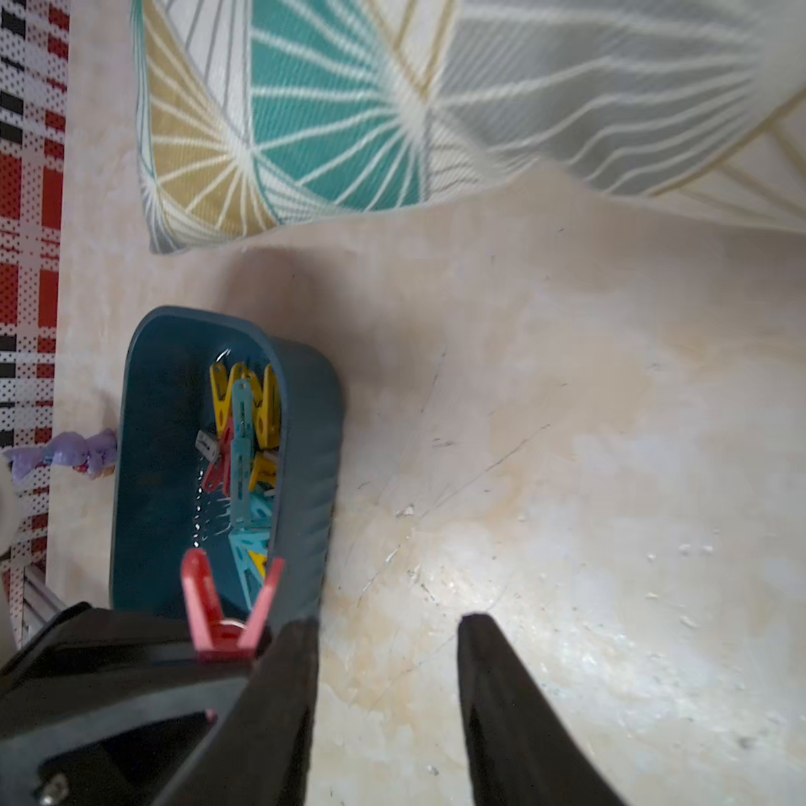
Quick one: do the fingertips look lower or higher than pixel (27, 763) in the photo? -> In the photo, the fingertips appear higher than pixel (27, 763).
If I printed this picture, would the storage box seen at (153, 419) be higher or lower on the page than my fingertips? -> The storage box seen at (153, 419) is higher in the picture.
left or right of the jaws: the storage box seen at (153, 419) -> The answer is left.
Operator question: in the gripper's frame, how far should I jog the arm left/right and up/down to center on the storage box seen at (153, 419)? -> It's 6.9 in to the left and 3.0 in down in the gripper's frame.
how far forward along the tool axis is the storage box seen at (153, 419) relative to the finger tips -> Close to 9.1 in.
